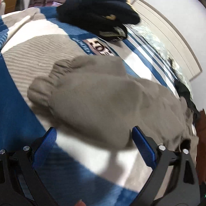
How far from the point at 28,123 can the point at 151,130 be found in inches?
9.31

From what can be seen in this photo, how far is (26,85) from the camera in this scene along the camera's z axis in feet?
0.387

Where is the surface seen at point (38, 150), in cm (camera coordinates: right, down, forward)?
(-5.1, 3.9, 5.9)

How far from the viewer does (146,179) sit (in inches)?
6.26

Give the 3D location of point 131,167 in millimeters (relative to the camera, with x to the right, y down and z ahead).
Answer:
(61, 129, 160)

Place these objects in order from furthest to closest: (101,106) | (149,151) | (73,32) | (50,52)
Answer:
(73,32)
(50,52)
(101,106)
(149,151)

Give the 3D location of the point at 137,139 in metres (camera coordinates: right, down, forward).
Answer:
(0.039, 0.040, 0.100)

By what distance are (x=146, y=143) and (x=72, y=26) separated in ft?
1.337

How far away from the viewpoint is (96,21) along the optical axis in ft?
0.910

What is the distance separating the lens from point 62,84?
0.358ft

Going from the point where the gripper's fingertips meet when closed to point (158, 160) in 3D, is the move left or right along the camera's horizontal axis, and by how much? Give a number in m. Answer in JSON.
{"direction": "right", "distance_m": 0.056}

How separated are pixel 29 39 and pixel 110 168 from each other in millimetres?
325

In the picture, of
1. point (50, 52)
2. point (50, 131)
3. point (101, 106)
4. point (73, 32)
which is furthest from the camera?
point (73, 32)

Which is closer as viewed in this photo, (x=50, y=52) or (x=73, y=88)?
(x=73, y=88)

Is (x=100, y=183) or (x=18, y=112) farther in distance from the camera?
(x=100, y=183)

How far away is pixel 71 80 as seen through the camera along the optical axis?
11.3cm

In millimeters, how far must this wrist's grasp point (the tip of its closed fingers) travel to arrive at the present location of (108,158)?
65

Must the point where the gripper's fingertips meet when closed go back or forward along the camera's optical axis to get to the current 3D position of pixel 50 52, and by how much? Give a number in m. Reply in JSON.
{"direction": "forward", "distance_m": 0.042}

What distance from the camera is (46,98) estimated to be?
0.101m

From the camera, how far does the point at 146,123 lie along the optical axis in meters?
0.201

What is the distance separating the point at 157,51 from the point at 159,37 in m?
0.446

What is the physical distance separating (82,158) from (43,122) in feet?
0.252

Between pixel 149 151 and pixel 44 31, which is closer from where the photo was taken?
pixel 149 151

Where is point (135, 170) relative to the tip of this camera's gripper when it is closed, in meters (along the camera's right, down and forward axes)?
(0.084, 0.103, 0.031)

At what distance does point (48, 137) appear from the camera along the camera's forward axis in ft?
0.269

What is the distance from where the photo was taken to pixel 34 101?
0.331ft

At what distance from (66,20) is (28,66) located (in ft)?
0.952
